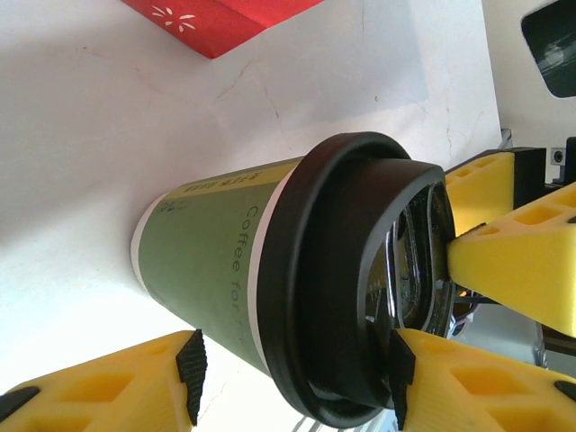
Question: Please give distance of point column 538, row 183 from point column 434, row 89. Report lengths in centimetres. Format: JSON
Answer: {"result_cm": 24.8}

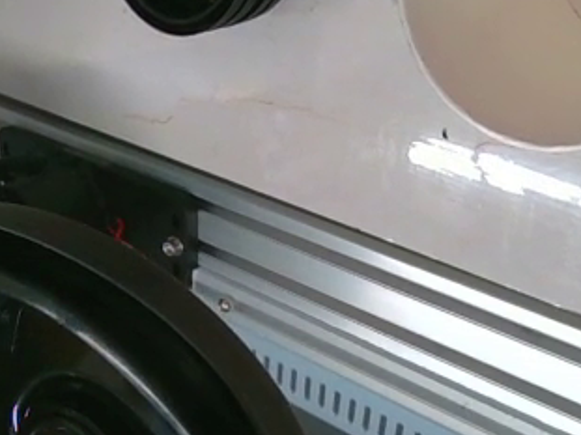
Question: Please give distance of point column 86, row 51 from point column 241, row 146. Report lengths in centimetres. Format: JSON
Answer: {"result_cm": 13.6}

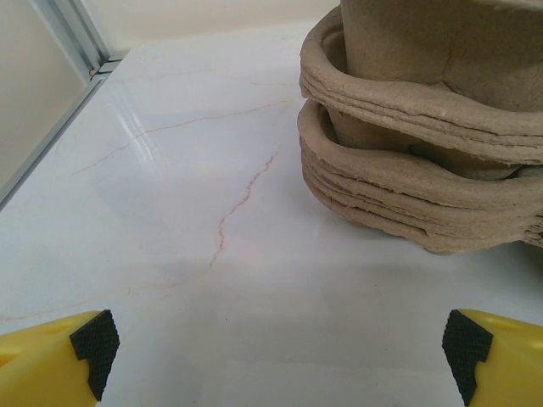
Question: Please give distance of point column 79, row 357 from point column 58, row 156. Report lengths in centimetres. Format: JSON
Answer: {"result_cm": 26.2}

